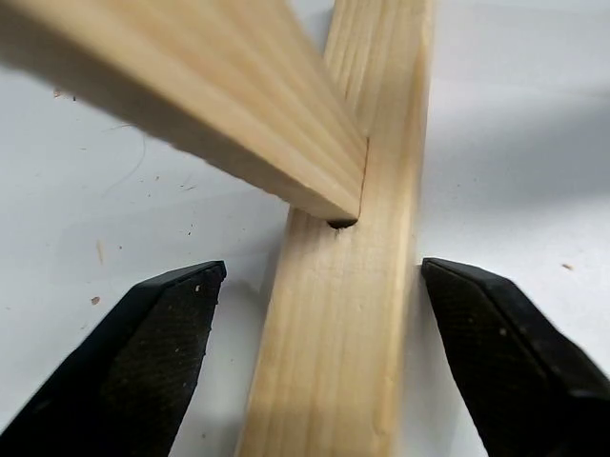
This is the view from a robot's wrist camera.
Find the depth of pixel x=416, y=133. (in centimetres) approximately 9.1 cm
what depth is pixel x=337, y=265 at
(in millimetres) approximately 79 mm
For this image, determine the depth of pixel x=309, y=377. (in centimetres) approximately 7.2 cm
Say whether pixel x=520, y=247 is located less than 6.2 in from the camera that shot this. yes
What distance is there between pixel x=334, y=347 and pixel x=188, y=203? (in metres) approximately 0.097 m
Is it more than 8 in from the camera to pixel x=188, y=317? no
